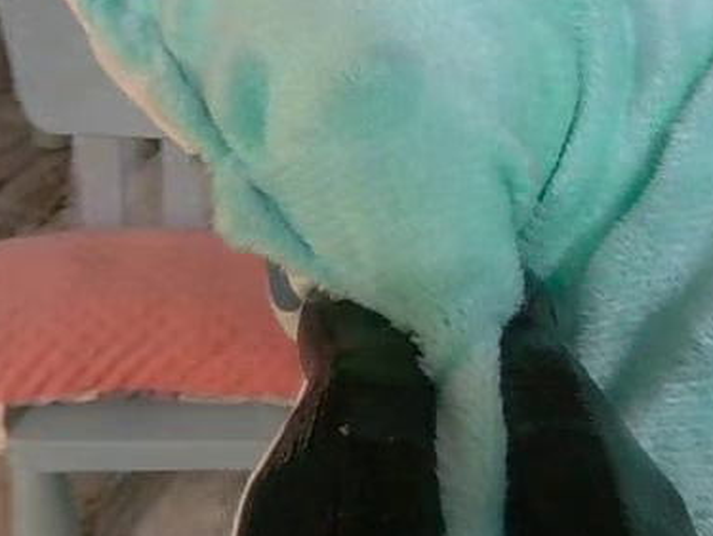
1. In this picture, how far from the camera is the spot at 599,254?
0.096 m
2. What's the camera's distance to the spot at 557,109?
0.092 m
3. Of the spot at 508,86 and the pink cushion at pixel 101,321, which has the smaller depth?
The spot at 508,86
